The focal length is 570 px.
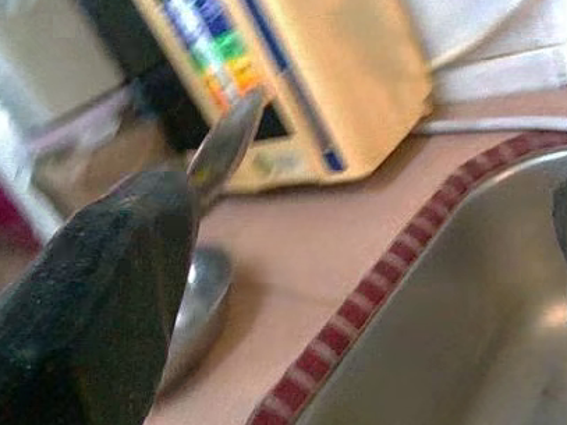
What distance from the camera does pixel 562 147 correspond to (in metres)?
0.367

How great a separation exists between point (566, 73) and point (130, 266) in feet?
1.424

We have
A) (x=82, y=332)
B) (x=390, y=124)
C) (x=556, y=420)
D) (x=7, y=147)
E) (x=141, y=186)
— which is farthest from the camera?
(x=7, y=147)

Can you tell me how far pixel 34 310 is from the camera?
6.5 centimetres

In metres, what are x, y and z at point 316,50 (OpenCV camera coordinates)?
(0.023, -0.112, 0.380)

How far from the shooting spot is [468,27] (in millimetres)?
449

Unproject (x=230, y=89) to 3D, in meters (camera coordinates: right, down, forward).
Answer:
(-0.041, -0.096, 0.438)

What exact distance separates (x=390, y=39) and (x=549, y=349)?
0.866 feet

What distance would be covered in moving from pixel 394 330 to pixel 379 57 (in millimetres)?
207

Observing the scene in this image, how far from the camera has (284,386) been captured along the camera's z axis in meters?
0.305

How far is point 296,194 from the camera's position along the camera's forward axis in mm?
500

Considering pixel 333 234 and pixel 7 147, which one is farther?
pixel 7 147

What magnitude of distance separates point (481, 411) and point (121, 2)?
42.1 centimetres

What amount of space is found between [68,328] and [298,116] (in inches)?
14.10

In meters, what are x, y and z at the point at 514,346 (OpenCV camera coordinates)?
(0.168, 0.097, 0.402)

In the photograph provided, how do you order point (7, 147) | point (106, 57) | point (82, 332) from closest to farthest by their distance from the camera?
1. point (82, 332)
2. point (106, 57)
3. point (7, 147)

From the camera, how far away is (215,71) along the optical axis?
43.8 cm

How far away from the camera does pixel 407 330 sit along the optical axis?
34.7 cm

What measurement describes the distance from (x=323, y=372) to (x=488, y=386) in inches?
5.96

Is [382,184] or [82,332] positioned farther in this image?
[382,184]

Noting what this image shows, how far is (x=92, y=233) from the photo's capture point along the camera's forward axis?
7.6cm

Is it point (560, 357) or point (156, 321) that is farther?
point (560, 357)

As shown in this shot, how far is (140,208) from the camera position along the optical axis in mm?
82
